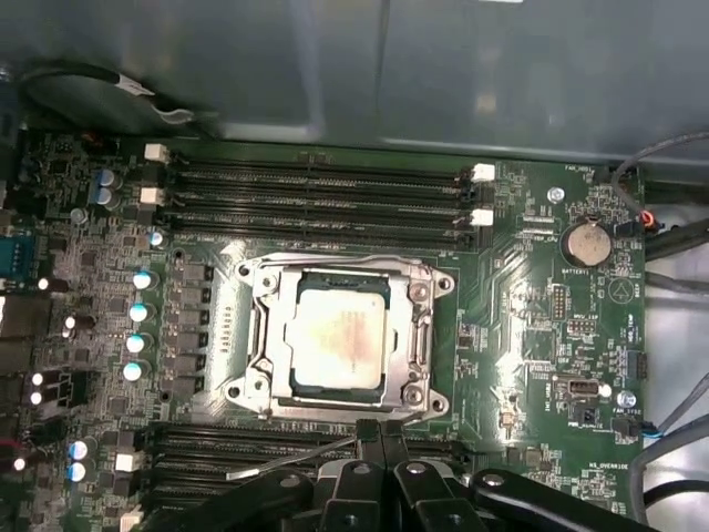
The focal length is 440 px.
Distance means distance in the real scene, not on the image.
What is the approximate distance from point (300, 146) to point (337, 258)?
0.06m

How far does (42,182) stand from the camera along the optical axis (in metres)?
0.21

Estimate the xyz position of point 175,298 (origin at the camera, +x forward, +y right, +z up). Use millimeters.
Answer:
(205, -82, -13)

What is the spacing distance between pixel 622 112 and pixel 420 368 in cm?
13.0

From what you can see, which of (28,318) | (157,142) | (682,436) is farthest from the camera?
(157,142)

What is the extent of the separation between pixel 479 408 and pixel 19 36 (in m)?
0.23

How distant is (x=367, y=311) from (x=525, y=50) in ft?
0.38

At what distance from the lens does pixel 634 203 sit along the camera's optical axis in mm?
193

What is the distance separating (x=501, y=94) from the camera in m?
0.16

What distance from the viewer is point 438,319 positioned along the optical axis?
8.09 inches

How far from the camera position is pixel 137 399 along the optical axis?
0.20 metres

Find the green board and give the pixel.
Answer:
[532, 367]

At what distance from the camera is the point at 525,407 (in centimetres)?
20.2

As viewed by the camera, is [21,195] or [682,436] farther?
[21,195]

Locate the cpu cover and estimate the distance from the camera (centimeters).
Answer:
(420, 321), 20.0 centimeters

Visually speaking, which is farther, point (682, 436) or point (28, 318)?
point (28, 318)

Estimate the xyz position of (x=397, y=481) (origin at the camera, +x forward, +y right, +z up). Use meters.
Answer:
(0.109, 0.011, -0.052)

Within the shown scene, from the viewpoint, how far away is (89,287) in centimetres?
20.6

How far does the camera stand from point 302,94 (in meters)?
0.17
